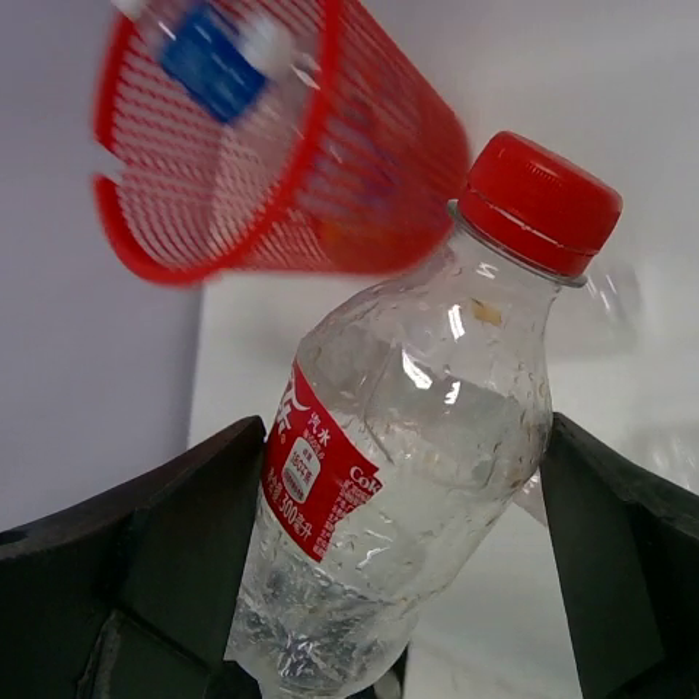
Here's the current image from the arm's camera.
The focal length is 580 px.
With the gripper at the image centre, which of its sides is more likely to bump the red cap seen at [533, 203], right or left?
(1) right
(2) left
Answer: (1) right
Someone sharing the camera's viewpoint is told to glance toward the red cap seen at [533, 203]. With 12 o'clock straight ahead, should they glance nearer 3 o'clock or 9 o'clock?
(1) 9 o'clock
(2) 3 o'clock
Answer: (2) 3 o'clock
